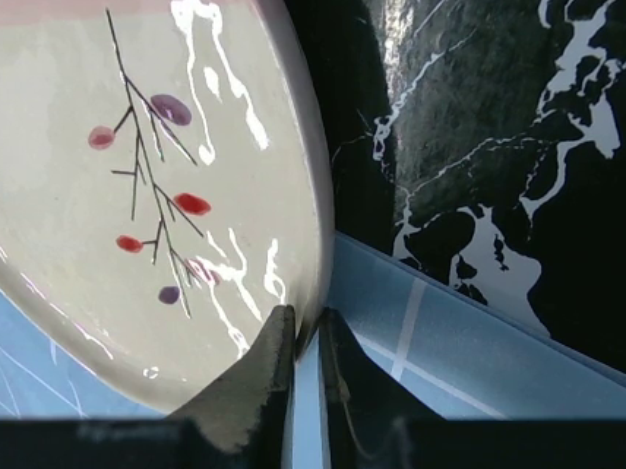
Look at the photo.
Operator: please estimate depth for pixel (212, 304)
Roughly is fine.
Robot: 0.18 m.
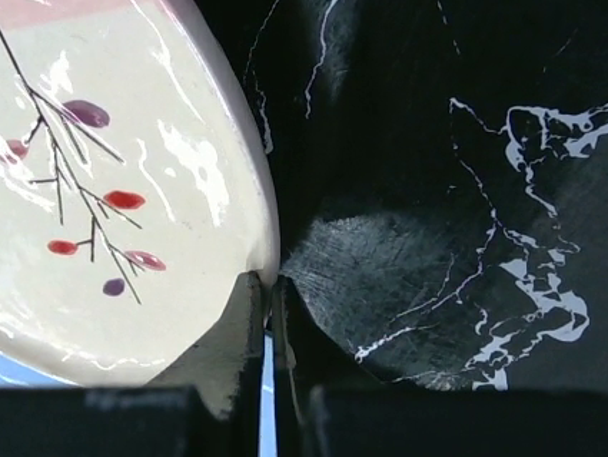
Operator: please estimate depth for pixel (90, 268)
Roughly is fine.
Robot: 0.18 m.
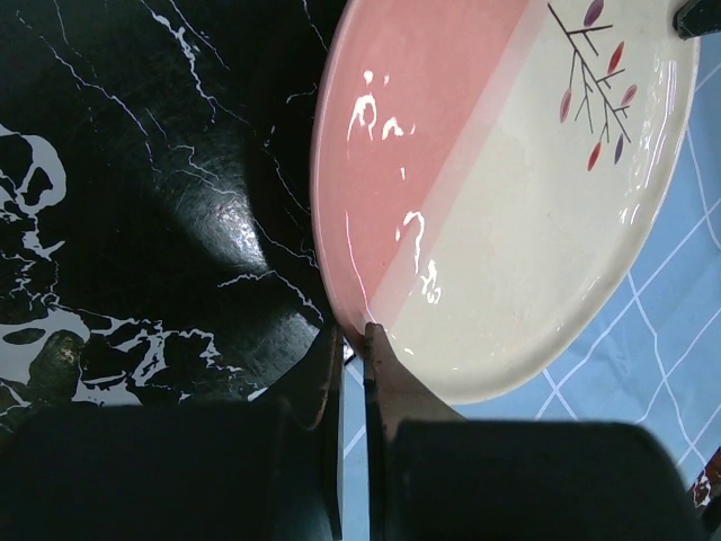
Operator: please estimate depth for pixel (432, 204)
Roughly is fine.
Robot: 0.16 m.
